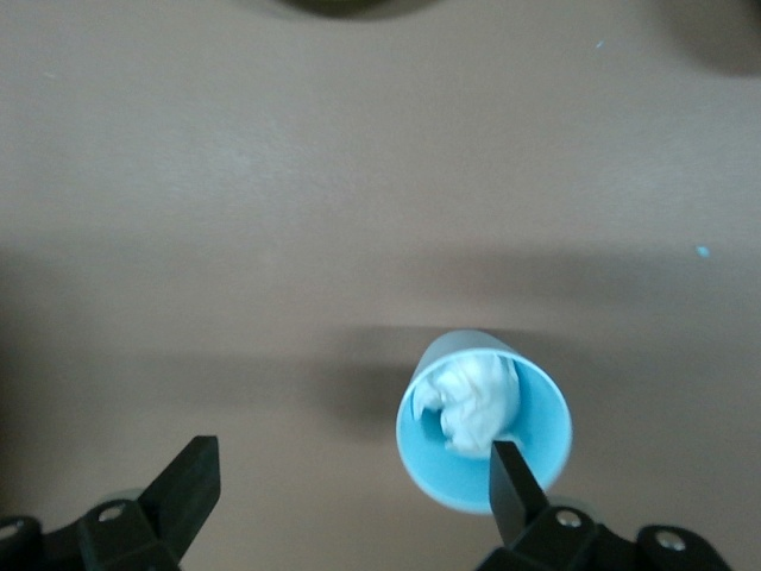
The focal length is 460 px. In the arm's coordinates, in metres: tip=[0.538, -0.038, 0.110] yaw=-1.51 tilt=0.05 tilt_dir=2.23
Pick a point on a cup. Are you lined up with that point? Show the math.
Cup: at (456, 478)
Going straight down, the gripper lands at: (376, 366)
Offset right in the image ≈ 0.042 m
Offset up in the image ≈ -0.039 m
Image right, in the arm's axes = (cos(yaw), sin(yaw)) = (cos(-1.51), sin(-1.51)) = (0.061, -0.998)
Image up, in the arm's axes = (-sin(yaw), cos(yaw)) = (0.998, 0.061)
Move = offset right · image right + offset up · image up = 0.042 · (0.061, -0.998) + (-0.039) · (0.998, 0.061) = (-0.036, -0.044) m
New position = tip + move = (0.538, -0.038) + (-0.036, -0.044) = (0.502, -0.082) m
Length of the move = √((-0.036)² + (-0.044)²) = 0.057 m
Lined up (within 0.02 m)? 0.057 ≥ 0.02, so no
